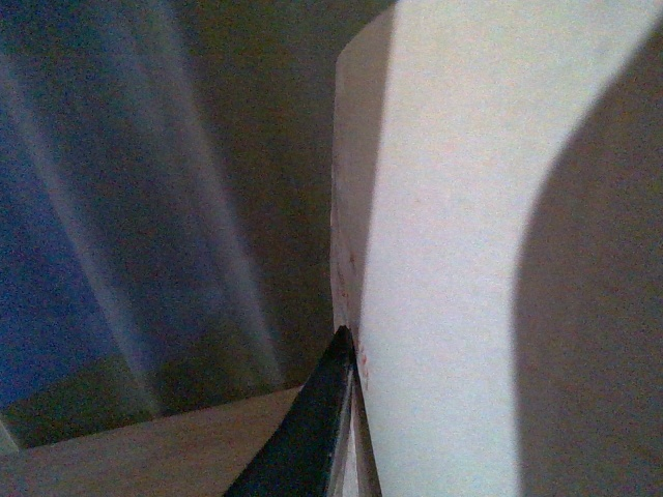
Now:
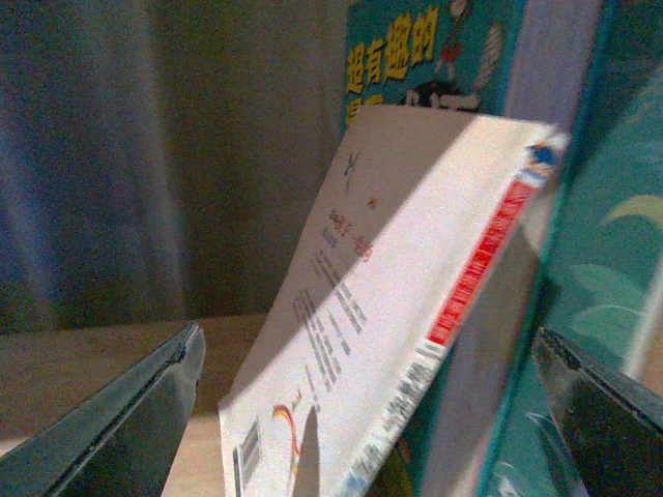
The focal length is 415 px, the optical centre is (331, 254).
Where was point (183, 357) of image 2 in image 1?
on the gripper
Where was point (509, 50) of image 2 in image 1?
out of view
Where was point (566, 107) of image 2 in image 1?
out of view
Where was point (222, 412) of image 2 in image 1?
out of view
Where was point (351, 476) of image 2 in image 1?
out of view
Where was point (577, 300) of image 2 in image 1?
out of view
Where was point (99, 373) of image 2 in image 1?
[199, 477]
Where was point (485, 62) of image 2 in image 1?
out of view
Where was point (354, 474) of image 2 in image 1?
out of view
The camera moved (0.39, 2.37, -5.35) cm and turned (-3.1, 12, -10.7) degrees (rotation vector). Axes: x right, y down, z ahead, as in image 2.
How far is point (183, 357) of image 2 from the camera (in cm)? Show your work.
In image 1: it moves with the camera, so can't triangulate
Estimated depth: about 8.9 cm
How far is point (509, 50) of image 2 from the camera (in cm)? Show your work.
In image 1: out of view, so can't triangulate
Estimated depth: about 12.1 cm
